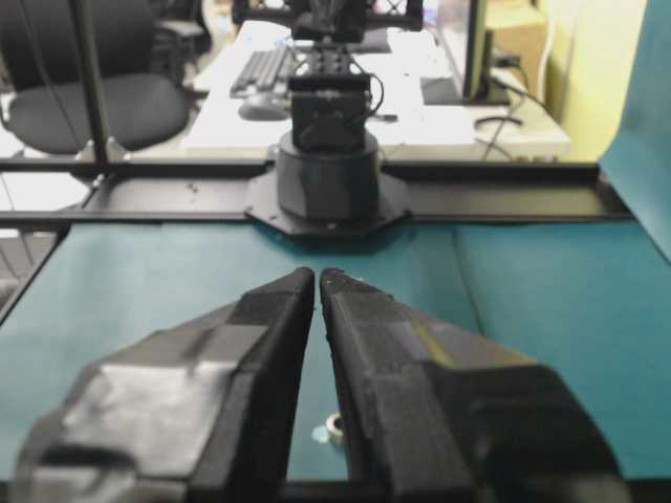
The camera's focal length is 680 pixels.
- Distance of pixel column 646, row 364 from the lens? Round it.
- 60 cm
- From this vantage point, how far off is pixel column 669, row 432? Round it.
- 53 cm
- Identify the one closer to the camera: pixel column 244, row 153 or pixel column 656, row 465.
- pixel column 656, row 465
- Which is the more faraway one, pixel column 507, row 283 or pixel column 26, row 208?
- pixel column 26, row 208
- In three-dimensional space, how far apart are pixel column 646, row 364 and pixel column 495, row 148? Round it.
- 55 cm
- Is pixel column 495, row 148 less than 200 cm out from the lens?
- yes
